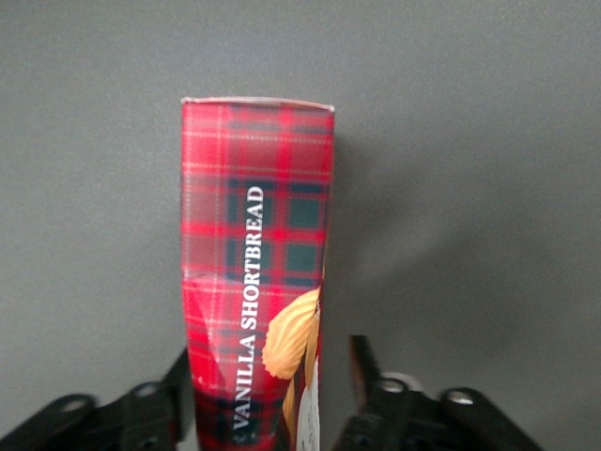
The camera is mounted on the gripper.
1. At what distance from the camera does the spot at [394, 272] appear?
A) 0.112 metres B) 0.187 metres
B
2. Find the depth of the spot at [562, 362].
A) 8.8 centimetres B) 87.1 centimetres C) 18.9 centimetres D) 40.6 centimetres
C
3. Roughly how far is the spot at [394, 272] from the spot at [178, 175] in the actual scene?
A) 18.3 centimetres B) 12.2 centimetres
B
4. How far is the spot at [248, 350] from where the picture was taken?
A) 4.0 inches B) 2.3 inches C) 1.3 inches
A
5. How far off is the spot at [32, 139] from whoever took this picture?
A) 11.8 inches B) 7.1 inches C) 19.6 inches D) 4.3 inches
B
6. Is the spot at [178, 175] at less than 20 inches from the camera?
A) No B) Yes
B
